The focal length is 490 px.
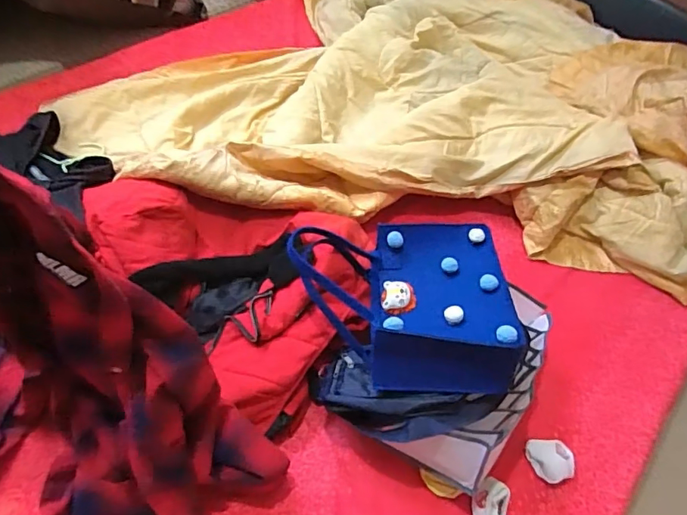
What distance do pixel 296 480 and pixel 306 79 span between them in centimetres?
93.6

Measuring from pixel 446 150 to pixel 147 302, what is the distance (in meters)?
0.793

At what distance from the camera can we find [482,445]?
68.2 cm

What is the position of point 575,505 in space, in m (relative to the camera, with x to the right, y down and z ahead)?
(0.394, 0.421, 0.816)

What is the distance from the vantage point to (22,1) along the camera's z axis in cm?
124.2

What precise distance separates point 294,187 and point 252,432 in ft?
1.634

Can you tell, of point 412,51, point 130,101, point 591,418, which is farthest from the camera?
point 412,51

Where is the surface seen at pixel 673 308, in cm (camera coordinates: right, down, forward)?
(76.3, 11.7, 111.4)

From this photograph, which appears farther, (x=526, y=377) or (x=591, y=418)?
(x=591, y=418)

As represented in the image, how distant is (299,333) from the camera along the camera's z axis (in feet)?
2.666

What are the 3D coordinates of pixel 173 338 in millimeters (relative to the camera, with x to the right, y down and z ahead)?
(-208, 100, 605)

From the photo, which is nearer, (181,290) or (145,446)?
(145,446)

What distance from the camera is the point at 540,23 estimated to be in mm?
1571

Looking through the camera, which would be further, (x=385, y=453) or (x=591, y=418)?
(x=591, y=418)

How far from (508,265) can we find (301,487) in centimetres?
66.8

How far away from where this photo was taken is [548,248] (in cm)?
116.2

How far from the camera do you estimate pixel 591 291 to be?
1112 millimetres

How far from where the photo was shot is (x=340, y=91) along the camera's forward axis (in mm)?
1254

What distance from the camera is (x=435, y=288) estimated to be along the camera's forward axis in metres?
0.809

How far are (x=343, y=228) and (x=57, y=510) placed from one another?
2.030ft

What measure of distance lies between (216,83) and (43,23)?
51.1cm

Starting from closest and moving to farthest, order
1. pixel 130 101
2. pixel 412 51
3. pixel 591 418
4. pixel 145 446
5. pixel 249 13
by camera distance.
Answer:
pixel 145 446 → pixel 591 418 → pixel 130 101 → pixel 412 51 → pixel 249 13

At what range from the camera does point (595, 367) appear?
98.8cm
